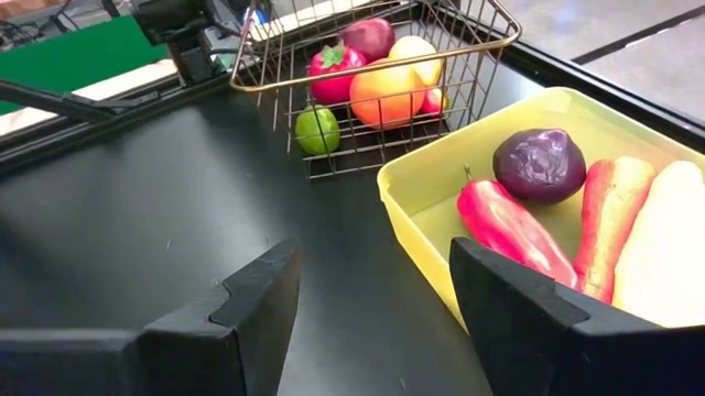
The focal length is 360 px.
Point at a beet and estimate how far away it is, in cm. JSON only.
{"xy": [541, 163], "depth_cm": 26.5}
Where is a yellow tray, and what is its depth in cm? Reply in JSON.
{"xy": [468, 139], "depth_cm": 28.9}
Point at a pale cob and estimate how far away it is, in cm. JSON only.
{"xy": [673, 248], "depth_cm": 21.1}
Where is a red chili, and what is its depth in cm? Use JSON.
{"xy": [512, 229], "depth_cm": 25.5}
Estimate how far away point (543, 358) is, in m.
0.07
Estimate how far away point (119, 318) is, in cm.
29.2
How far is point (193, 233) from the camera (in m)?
0.34
